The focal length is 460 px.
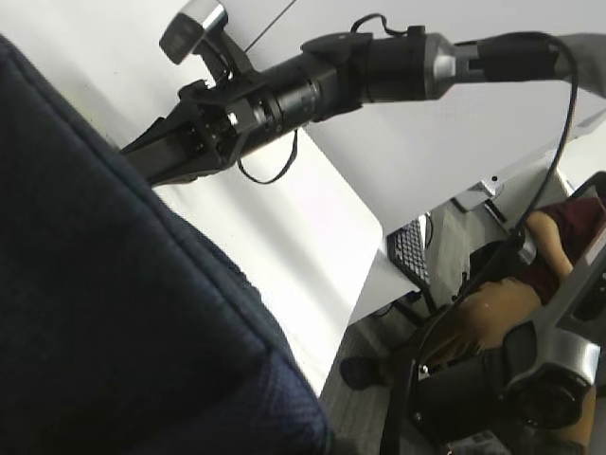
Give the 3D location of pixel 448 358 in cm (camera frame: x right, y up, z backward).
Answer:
(46.0, -46.6, -148.7)

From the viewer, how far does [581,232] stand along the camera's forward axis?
61.31 inches

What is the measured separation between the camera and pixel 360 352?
1.72 metres

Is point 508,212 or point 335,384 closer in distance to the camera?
point 335,384

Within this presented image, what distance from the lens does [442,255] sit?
9.064 feet

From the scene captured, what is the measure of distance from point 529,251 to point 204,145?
1.48 metres

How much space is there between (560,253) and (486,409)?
1.31 metres

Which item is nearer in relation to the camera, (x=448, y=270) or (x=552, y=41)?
(x=552, y=41)

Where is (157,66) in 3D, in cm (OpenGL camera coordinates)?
(-17.0, 16.9, -54.8)

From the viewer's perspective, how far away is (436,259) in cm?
265.3

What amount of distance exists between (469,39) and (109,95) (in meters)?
0.48

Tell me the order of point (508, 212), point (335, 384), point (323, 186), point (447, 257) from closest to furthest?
point (323, 186) < point (335, 384) < point (447, 257) < point (508, 212)

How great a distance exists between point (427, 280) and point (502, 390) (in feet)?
2.10

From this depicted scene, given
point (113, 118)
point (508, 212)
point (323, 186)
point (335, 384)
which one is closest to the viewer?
point (113, 118)

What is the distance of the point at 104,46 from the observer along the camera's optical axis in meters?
0.50

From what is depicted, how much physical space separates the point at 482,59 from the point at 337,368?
4.538 ft

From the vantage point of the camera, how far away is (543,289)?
1.55 m

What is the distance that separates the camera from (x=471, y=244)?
3291mm

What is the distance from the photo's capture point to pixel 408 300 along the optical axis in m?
2.14

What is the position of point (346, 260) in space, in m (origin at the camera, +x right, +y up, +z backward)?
(0.058, -0.065, -0.626)

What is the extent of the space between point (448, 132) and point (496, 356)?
36.7 centimetres

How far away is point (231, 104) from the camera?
34.2 centimetres

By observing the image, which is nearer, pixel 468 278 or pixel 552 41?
pixel 552 41
